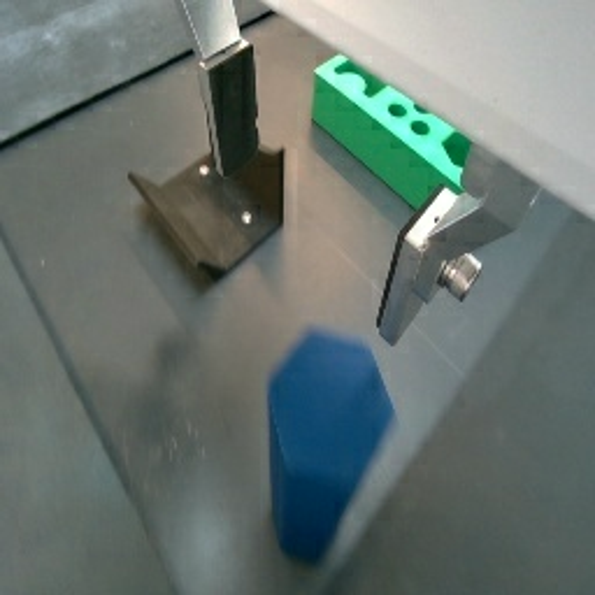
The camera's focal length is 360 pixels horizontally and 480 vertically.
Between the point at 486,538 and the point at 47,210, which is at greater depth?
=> the point at 47,210
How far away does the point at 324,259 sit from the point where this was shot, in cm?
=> roughly 37.0 cm
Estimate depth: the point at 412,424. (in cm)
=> roughly 29.5 cm
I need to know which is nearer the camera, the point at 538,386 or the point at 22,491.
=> the point at 22,491
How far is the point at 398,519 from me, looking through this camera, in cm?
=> roughly 24.0 cm
